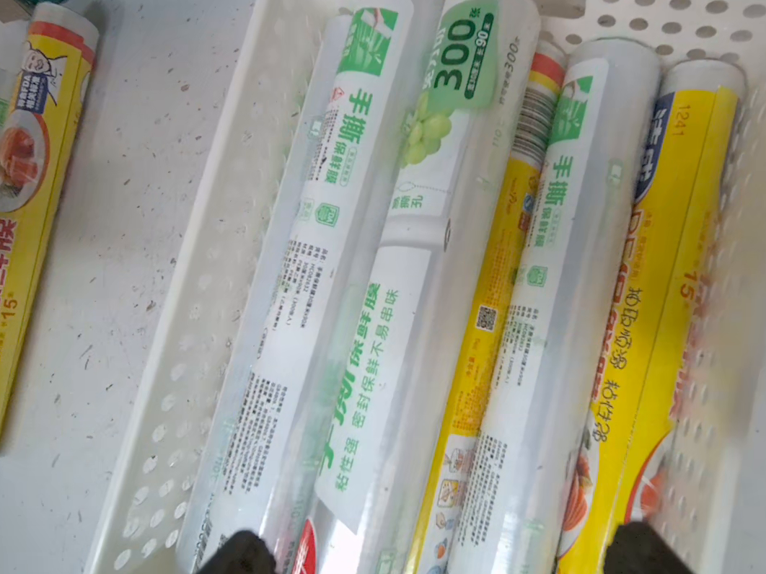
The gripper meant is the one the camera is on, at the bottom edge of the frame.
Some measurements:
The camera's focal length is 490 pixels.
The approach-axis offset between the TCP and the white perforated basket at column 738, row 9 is 0.176 m.
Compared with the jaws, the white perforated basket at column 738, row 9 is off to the right.
